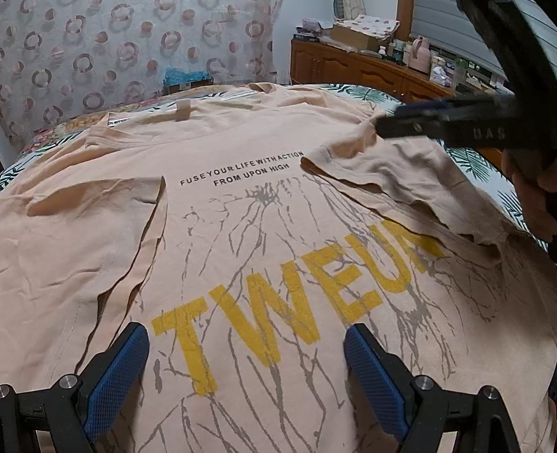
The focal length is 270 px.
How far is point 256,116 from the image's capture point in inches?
11.27

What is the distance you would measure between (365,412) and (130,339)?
10.9cm

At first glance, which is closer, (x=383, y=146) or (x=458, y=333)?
(x=458, y=333)

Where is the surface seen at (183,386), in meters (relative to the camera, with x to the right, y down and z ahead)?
(-0.040, 0.069, 0.096)

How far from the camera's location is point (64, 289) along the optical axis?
116 millimetres

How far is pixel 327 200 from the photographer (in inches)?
7.56

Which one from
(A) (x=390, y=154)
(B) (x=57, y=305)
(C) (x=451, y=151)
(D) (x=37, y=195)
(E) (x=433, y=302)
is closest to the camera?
(B) (x=57, y=305)

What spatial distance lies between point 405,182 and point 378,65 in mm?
1499

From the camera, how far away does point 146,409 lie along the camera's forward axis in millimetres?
85

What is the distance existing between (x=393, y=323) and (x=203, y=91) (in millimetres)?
1382

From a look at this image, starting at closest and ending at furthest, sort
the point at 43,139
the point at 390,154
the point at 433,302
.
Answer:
the point at 433,302 → the point at 390,154 → the point at 43,139

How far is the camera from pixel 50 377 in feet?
0.26

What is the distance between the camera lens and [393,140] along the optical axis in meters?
0.28

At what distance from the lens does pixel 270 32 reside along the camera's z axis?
5.627 ft

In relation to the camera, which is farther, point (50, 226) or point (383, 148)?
point (383, 148)

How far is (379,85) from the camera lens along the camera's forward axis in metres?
1.35

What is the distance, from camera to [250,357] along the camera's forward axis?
0.11 meters

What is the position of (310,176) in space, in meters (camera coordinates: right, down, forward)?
(0.025, -0.040, 0.211)

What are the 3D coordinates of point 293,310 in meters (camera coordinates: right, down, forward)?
(0.008, 0.042, 0.130)

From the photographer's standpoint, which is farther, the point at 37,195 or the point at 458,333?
the point at 37,195

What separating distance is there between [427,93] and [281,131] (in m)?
1.30

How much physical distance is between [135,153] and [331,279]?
20.6 cm

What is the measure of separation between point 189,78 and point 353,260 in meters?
1.92
